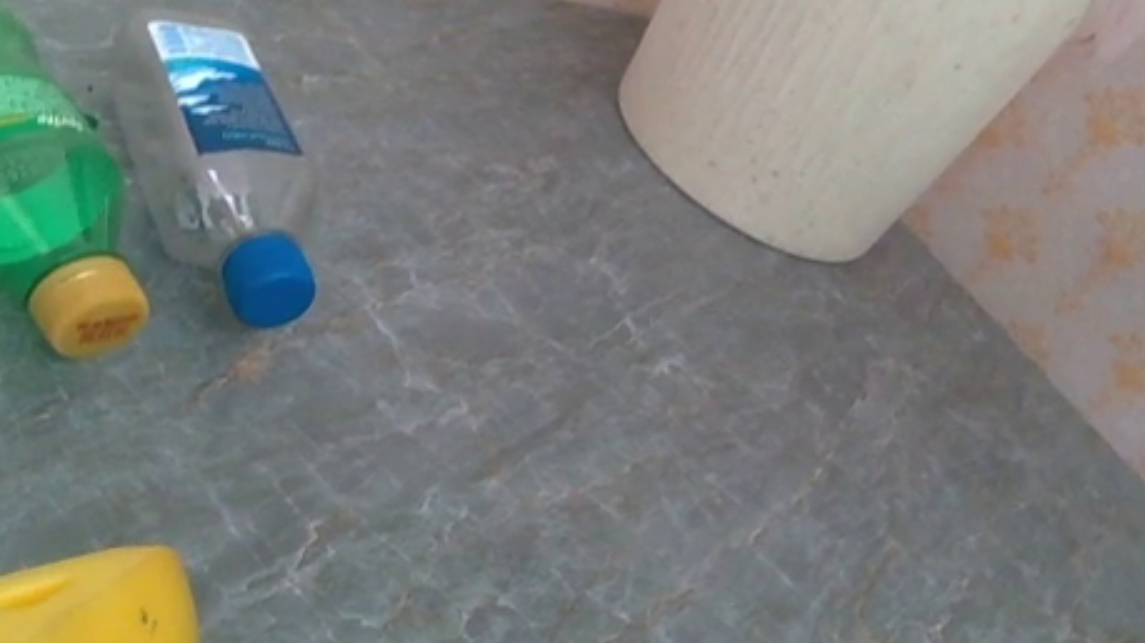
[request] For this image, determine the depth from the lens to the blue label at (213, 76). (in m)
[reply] 0.394 m.
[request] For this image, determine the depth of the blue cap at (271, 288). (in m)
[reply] 0.350 m.
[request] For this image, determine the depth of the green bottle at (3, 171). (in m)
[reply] 0.309 m.
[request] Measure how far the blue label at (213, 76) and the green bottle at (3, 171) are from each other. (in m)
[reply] 0.099 m.
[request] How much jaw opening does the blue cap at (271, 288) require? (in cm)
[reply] 3.0 cm.
